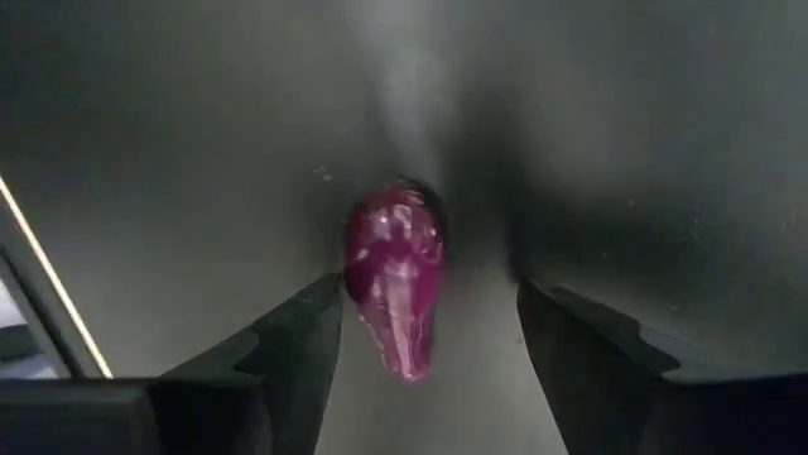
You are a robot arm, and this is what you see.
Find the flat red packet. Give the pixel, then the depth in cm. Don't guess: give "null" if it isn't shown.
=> null
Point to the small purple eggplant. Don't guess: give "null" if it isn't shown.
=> (x=394, y=278)
